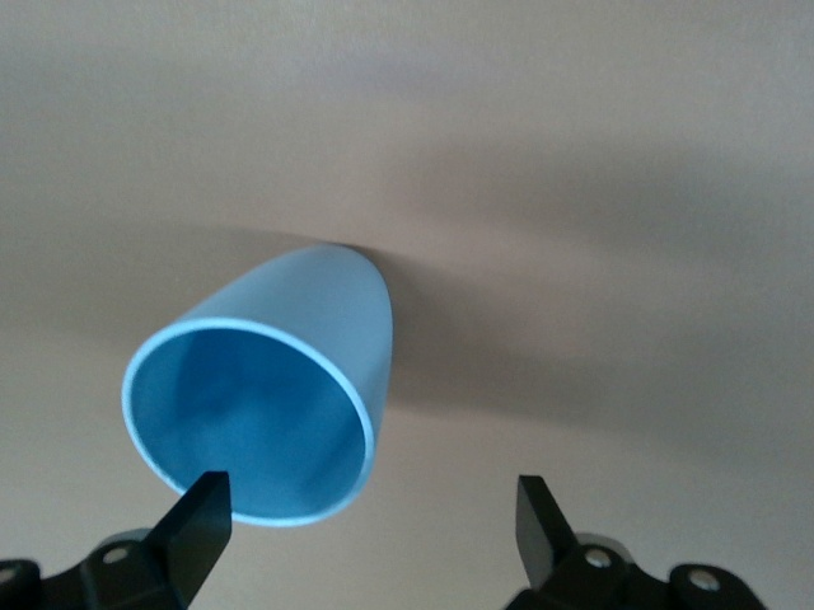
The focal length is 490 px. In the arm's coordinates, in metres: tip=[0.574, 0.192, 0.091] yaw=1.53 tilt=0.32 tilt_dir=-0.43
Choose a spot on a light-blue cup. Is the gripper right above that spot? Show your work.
Light-blue cup: at (261, 386)
Going straight down, the gripper lands at: (409, 352)
Gap right in the picture ~ -0.058 m
Gap up in the picture ~ 0.005 m, after correcting for the viewing angle (in raw pixels, the point is below the landing spot)
Picture right, in the arm's axes = (cos(yaw), sin(yaw)) = (cos(1.53), sin(1.53)) = (0.041, 0.999)
Picture up, in the arm's axes = (-sin(yaw), cos(yaw)) = (-0.999, 0.041)
Move = gap right * picture right + gap up * picture up = -0.058 * (0.041, 0.999) + 0.005 * (-0.999, 0.041) = (-0.007, -0.058) m
New position = tip + move = (0.574, 0.192) + (-0.007, -0.058) = (0.567, 0.134) m
Length of the move = sqrt((-0.007)**2 + (-0.058)**2) = 0.058 m
Lined up (within 0.02 m)? 0.058 >= 0.02, so no
